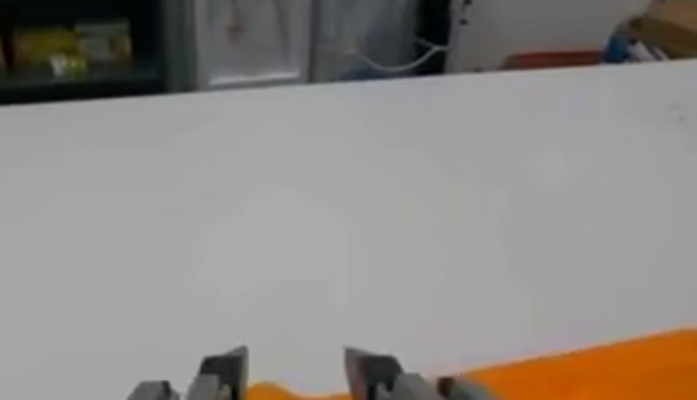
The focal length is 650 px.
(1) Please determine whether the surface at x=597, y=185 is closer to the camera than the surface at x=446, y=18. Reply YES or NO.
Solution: YES
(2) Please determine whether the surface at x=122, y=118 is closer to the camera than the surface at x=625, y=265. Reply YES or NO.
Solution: NO
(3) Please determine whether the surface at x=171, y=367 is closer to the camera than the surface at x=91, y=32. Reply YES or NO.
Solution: YES
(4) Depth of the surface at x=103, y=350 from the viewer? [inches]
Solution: 12.2 inches
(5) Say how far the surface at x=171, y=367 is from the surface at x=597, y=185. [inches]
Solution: 13.7 inches
